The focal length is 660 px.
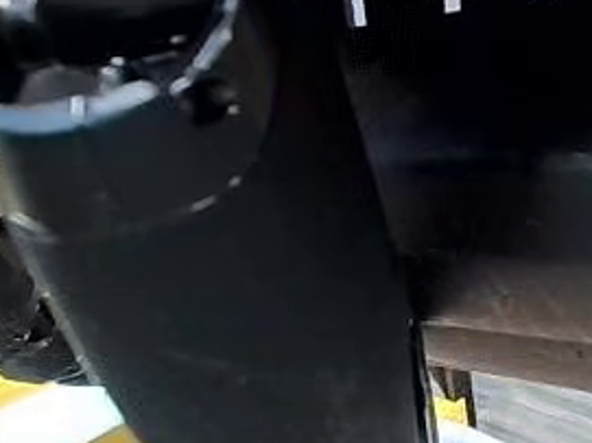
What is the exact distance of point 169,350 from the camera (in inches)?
2.97

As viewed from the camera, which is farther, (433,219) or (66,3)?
(433,219)

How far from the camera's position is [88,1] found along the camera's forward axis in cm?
6.4

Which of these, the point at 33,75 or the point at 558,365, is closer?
the point at 33,75

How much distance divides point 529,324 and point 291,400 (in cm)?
3.1

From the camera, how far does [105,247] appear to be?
0.224ft

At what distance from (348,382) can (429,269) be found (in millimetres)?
18

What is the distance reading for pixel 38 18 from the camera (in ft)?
0.222

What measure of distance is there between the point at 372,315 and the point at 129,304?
1.02 inches

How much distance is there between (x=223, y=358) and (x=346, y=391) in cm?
1.6

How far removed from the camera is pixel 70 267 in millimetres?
71

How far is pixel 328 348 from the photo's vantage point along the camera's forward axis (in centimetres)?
7.8

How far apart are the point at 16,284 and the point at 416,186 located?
0.201 metres

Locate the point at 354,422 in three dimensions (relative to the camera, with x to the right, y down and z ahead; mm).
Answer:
(8, 24, 85)

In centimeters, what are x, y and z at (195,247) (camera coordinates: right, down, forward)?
(-0.9, 0.2, 6.8)

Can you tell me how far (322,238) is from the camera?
71 mm

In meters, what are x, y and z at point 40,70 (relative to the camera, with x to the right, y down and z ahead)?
(-0.024, -0.015, 0.068)

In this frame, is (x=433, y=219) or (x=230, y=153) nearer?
(x=230, y=153)

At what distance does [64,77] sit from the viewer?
6.5 cm

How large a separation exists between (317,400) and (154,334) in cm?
2.0

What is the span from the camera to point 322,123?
0.068 meters
